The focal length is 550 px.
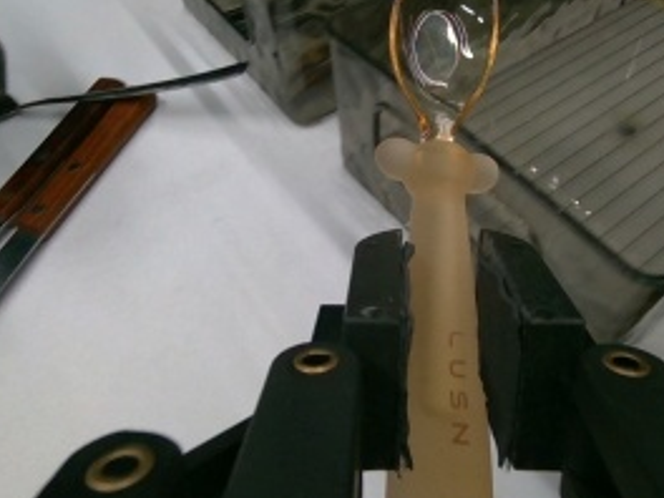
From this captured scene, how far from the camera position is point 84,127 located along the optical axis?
285 millimetres

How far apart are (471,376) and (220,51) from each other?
297 millimetres

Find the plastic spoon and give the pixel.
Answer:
(443, 247)

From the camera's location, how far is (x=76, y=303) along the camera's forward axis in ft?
0.774

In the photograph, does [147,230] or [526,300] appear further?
[147,230]

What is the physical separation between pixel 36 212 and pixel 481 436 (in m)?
0.240

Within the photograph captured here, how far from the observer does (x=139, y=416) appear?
0.205 metres

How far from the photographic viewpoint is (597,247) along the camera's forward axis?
0.457ft

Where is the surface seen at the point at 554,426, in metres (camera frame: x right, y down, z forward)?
(0.030, 0.024, 0.071)

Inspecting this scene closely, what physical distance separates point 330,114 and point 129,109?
4.08 inches

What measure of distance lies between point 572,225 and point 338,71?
114mm

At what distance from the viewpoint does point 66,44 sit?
0.345 metres

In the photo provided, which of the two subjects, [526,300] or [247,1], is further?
[247,1]

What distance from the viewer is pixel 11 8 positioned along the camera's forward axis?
0.372 meters

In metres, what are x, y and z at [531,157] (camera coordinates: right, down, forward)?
(0.098, -0.045, 0.258)

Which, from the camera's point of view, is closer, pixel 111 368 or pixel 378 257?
pixel 378 257

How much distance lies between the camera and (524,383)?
7.0 cm

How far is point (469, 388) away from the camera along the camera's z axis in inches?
3.10
